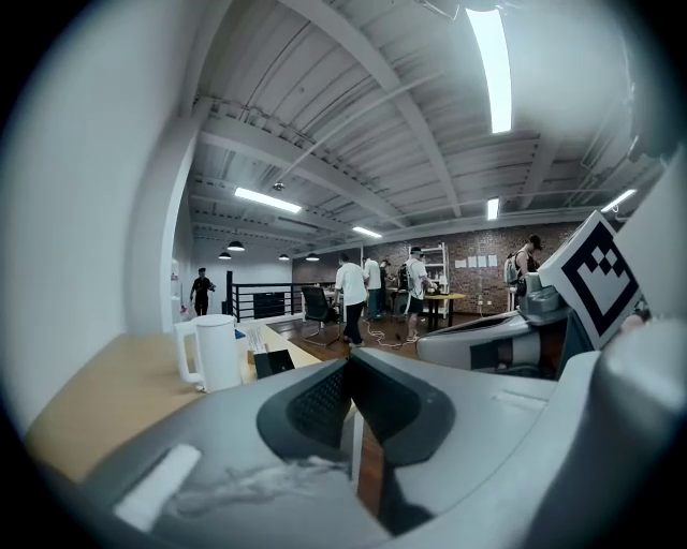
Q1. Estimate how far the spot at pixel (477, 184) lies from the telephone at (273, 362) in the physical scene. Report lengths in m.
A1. ~4.16 metres

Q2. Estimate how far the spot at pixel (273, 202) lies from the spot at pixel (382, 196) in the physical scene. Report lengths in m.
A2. ~2.39 metres

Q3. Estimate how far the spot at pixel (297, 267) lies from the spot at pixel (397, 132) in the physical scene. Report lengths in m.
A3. ~5.04 metres

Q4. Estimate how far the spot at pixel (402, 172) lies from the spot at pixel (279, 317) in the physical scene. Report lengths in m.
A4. ~4.25 metres

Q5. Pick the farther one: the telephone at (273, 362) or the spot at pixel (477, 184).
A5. the spot at pixel (477, 184)

